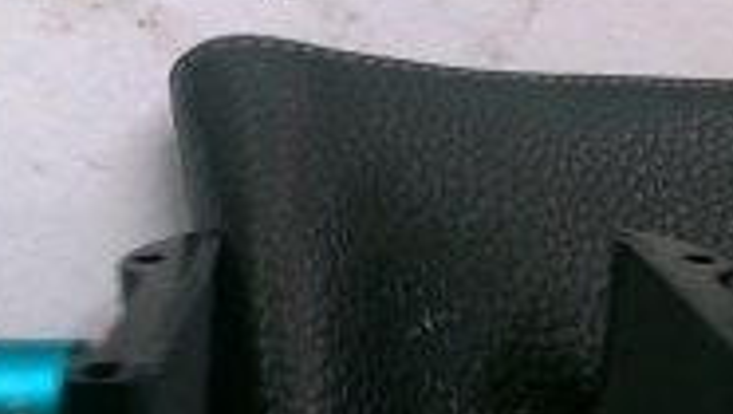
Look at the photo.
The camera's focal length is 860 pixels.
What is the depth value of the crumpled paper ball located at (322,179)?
No crumpled paper ball in view, so I can't say.
Which is farther out, the point at (100,21) or the point at (616,341)?
the point at (100,21)
How far from the camera would you say the wallet located at (530,392) is?
around 9.7 cm
